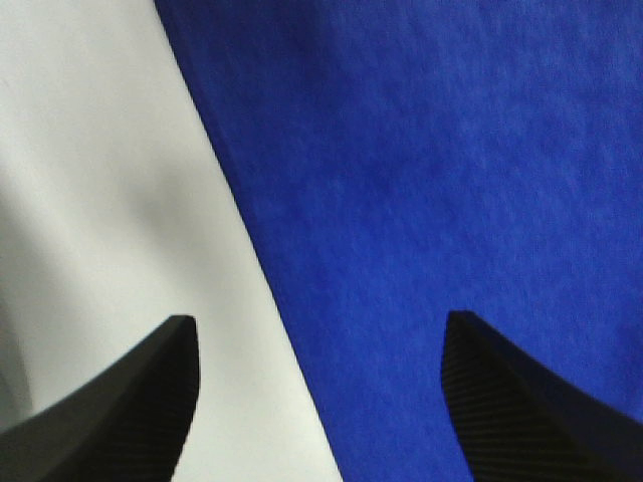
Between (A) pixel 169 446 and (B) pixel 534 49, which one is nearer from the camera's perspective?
(A) pixel 169 446

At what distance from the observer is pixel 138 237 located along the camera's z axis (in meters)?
0.209

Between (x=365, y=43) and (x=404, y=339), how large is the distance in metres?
0.138

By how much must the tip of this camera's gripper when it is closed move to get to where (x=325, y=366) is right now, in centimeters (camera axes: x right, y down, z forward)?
(0.3, 3.8, 11.6)

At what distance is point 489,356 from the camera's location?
0.311 feet

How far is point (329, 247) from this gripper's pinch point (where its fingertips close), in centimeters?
10.5

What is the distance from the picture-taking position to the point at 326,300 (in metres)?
0.230

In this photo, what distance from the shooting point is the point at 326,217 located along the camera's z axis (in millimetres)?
221

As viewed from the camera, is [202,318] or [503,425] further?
[202,318]

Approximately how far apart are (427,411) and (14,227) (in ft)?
0.676

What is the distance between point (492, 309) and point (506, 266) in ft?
0.075

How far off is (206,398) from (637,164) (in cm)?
22.7

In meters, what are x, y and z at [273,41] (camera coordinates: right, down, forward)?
(-0.019, -0.071, 0.201)

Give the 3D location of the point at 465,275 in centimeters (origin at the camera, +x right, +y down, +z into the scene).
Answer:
(7.0, 2.7, 23.8)

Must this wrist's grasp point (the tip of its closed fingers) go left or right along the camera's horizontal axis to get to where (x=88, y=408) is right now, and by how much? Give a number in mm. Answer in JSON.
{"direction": "left", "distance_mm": 36}

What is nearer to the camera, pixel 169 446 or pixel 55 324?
pixel 169 446

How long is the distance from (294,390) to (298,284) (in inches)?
2.09

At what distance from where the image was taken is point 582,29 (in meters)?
0.210

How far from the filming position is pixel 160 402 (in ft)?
0.308

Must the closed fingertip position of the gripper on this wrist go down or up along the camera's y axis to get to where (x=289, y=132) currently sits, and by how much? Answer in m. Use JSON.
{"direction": "up", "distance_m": 0.069}

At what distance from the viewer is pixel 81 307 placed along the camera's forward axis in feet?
0.692

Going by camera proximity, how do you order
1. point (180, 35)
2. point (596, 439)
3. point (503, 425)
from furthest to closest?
1. point (180, 35)
2. point (503, 425)
3. point (596, 439)

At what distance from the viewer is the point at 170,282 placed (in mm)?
215

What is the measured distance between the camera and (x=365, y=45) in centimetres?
20.7

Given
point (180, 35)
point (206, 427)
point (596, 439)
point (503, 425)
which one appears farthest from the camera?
point (206, 427)

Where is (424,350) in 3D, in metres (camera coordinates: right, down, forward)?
(0.051, 0.065, 0.244)

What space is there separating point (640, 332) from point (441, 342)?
4.16 inches
